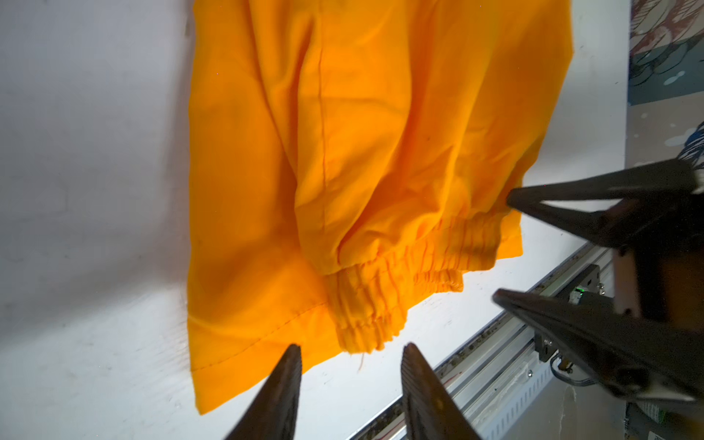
Horizontal and vertical move so the jaws point at the orange cloth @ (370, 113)? (Unit: inches)
Answer:
right by 0 in, up by 3 in
How far ahead of the fingertips is the orange cloth, measured along the gripper's pointing direction? (Unit: inches)
Answer:
3 in
